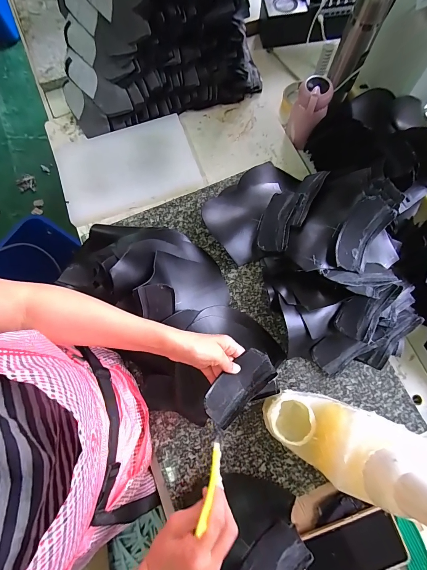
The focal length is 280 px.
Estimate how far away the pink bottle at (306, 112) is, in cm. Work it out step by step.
Endpoints: (322, 76), (296, 149)
Actual size ≈ 17.0 cm
Size in the image = √((322 − 296)² + (149 − 76)²) = 77 px
Depth = focal length × actual size / size in the image = 280 × 17.0 / 77 = 61.8 cm
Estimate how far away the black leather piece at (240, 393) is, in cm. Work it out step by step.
Endpoints: (267, 355), (209, 417)
Actual size ≈ 13.2 cm
Size in the image = √((267 − 209)² + (417 − 355)²) = 85 px
Depth = focal length × actual size / size in the image = 280 × 13.2 / 85 = 43.5 cm
